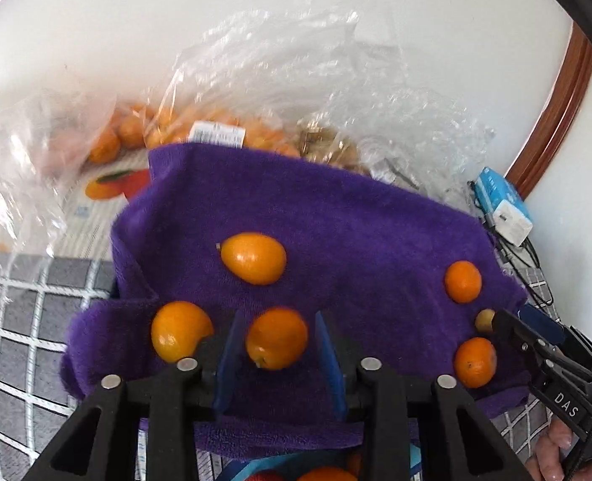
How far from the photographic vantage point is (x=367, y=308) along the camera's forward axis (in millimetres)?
178

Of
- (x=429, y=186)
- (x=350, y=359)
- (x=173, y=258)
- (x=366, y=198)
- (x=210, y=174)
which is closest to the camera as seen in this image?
(x=350, y=359)

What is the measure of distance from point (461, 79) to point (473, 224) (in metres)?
0.249

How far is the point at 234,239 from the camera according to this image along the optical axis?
15.8 cm

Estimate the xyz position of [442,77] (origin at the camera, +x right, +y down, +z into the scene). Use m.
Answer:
(0.229, -0.250, 0.290)

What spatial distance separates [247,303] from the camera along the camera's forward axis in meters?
0.156

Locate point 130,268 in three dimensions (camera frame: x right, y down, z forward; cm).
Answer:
(-8.8, 1.5, 11.7)

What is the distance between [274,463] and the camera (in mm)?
102

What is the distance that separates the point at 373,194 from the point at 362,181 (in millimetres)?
17

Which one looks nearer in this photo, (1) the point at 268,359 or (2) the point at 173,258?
(1) the point at 268,359

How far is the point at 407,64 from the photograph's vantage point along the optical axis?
271 mm

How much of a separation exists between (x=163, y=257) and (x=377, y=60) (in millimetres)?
322

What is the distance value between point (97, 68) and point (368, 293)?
0.410 meters

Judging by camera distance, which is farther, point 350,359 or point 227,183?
point 227,183

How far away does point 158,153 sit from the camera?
0.188 meters

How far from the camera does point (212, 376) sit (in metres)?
0.068

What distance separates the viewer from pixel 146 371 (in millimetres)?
108

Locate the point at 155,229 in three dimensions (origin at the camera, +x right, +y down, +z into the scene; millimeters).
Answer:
(-87, -7, 143)

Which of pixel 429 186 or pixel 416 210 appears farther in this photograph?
pixel 429 186

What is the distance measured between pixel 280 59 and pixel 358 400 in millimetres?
299

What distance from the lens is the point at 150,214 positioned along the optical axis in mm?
141

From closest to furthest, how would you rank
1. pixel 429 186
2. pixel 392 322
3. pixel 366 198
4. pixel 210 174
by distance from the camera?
pixel 392 322 → pixel 210 174 → pixel 366 198 → pixel 429 186

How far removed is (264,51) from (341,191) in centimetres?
17.3
